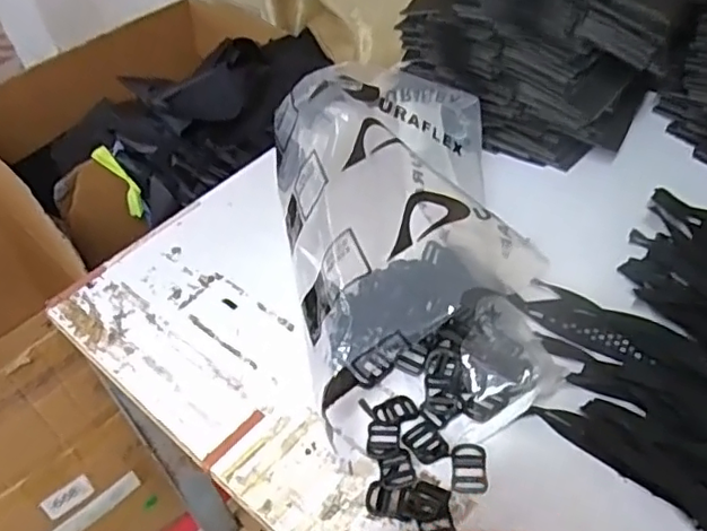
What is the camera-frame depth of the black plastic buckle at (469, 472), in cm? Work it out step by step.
Opposite edges: (469, 443), (469, 494)
True size across the line of sight ≈ 3.9 cm
Size in pixels = 494 - 443 = 51 px
Focal length ≈ 660 px
Distance from the camera = focal length × true size / size in pixels = 660 × 3.9 / 51 = 50.5 cm
